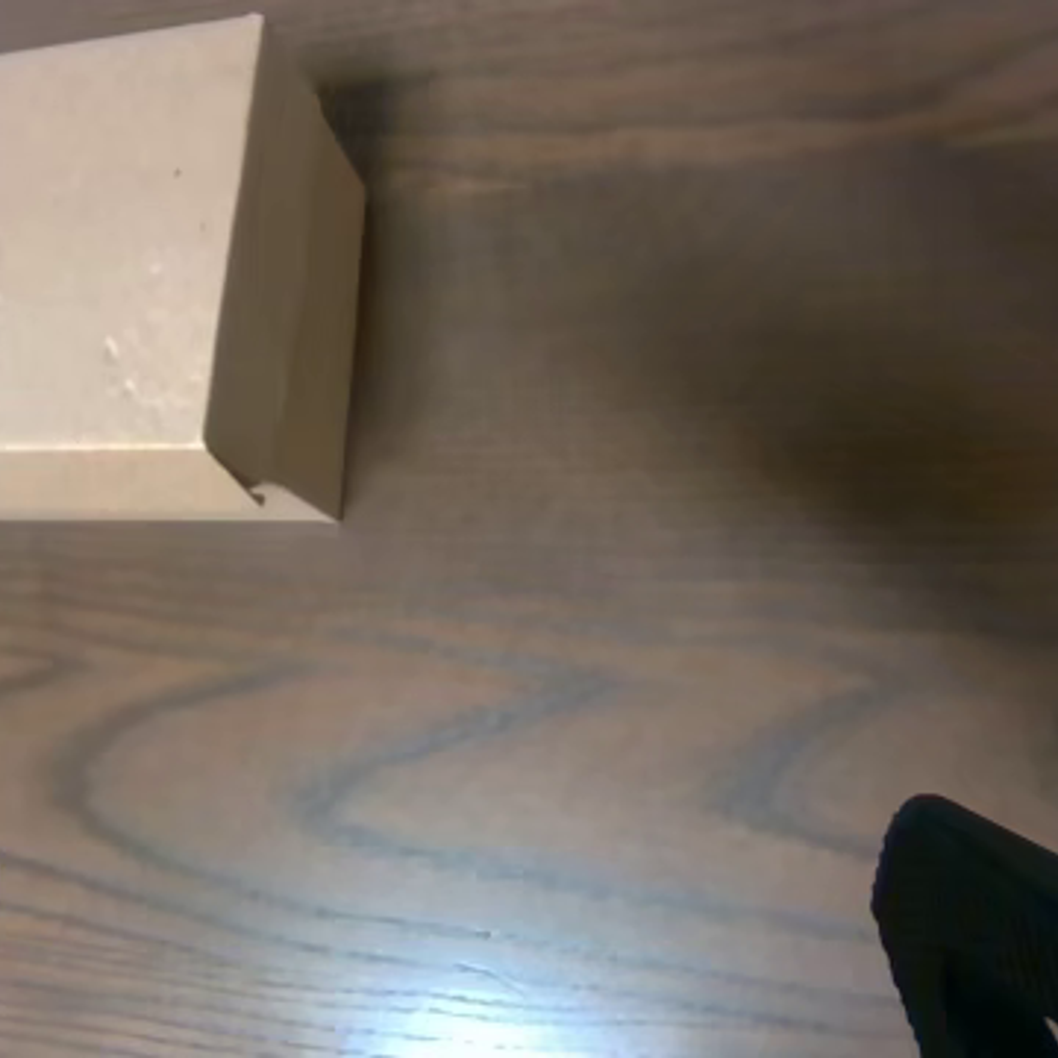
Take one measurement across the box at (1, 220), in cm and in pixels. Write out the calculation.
Actual size ≈ 14.4 cm
Opposite edges: (1, 57), (1, 518)
Apparent size = 518 - 57 = 461 px
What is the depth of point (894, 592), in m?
0.288
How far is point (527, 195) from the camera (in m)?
0.351
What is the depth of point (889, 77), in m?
0.325
